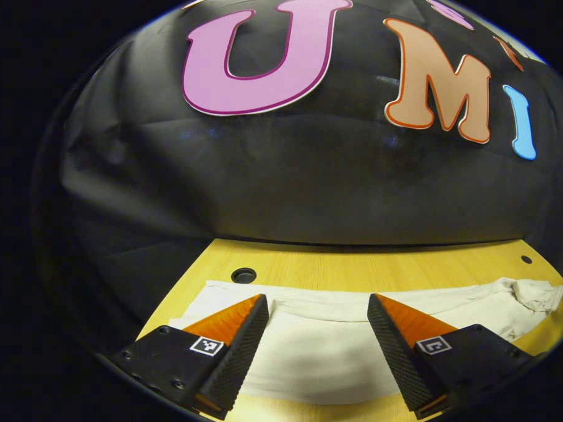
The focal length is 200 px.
Give the depth of the spot at (305, 237) relative to the camera. (Unit: cm)
=> 42.5
Give the depth of the black cloth wall located at (319, 186) relative to the camera. (Unit: cm)
=> 34.6
Give the depth of the wooden table located at (356, 270) relative to the camera. (Unit: cm)
=> 37.7
Give the depth of the spot at (231, 230) relative to the camera. (Unit: cm)
=> 45.3
Give the depth of the spot at (437, 268) relative to the camera. (Unit: cm)
=> 32.7
Give the depth of the spot at (275, 275) relative to the camera. (Unit: cm)
=> 38.8
the depth at the spot at (411, 302), in cm?
=> 25.6
